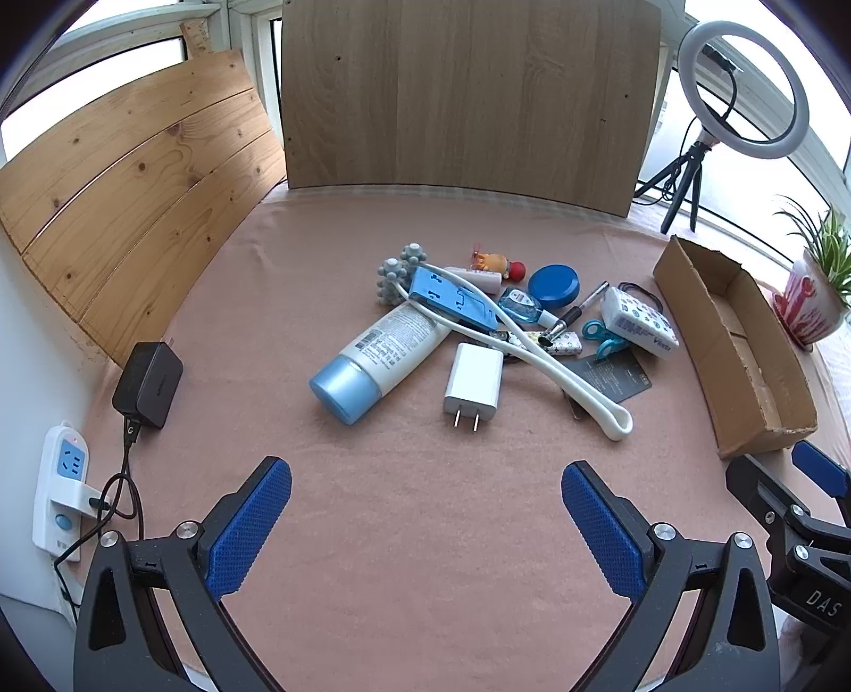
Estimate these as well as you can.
(1) Give the position of the charger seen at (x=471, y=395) in the camera frame (x right, y down, z forward), in centimetres.
Solution: (2.9, 2.1, 21.2)
(2) xyz of the black adapter relative to the camera, in centimetres, axes x right, y down, z forward.
Solution: (-22.1, 0.8, 19.4)
